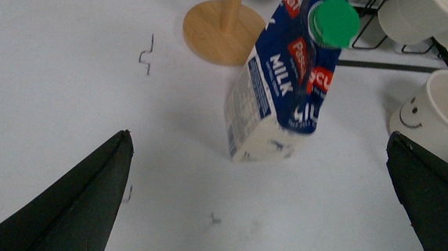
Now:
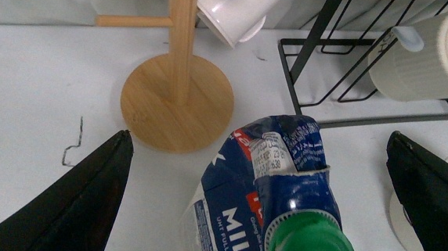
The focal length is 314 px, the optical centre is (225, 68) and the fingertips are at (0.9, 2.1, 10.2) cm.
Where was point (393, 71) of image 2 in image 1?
[397, 11]
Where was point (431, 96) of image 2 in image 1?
[424, 30]
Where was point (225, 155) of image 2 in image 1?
[276, 18]
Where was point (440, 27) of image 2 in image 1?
out of view
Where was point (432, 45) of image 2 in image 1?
out of view
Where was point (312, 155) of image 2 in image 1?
out of view
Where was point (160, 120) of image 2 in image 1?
[213, 40]
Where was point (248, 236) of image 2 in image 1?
[287, 69]
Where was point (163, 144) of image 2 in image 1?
[215, 56]
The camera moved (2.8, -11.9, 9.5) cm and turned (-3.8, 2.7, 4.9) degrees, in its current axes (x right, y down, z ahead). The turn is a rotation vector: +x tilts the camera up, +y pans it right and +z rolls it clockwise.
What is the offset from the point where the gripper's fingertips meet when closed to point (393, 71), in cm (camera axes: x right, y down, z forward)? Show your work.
Same point in image 1: (397, 11)
Lens distortion: small
Without the rotation = (397, 11) rotated by (3.8, -2.7, -4.9) degrees = (374, -23)
Shift in y = -23 - 71 = -94 px
Pixels from centre = -23 - 68 = -91 px
Depth = (focal length × move down - pixels from centre × move ahead) / shift = (314 × (-11.9) - (-91) × 9.5) / (-94) = (-3736.6 - (-864.5)) / (-94) = -2872.1 / (-94) = 30.6 cm
Right of the camera = (x - centre x) × depth / focal length = (393 - 225) × 30.6 / 314 = 16.4 cm
Down from the camera = (y - centre y) × depth / focal length = (71 - 68) × 30.6 / 314 = 0.3 cm
Offset = (right, down, depth) - fingertips = (16.4, 0.3, 30.6) - (0.9, 2.1, 10.2) = (15.5, -1.8, 20.4) cm
Would closing now pinch that exact spot? no
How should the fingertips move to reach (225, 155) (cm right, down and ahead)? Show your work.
Same point in image 1: (276, 18)
Lens distortion: small
Without the rotation = (276, 18) rotated by (3.8, -2.7, -4.9) degrees = (256, -7)
Shift in y = -7 - 155 = -162 px
Pixels from centre = -7 - 68 = -75 px
Depth = (focal length × move down - pixels from centre × move ahead) / shift = (314 × (-11.9) - (-75) × 9.5) / (-162) = (-3736.6 - (-712.5)) / (-162) = -3024.1 / (-162) = 18.7 cm
Right of the camera = (x - centre x) × depth / focal length = (225 - 225) × 18.7 / 314 = 0.0 cm
Down from the camera = (y - centre y) × depth / focal length = (155 - 68) × 18.7 / 314 = 5.2 cm
Offset = (right, down, depth) - fingertips = (0.0, 5.2, 18.7) - (0.9, 2.1, 10.2) = (-0.9, 3.1, 8.5) cm
Would closing now pinch that exact spot? no
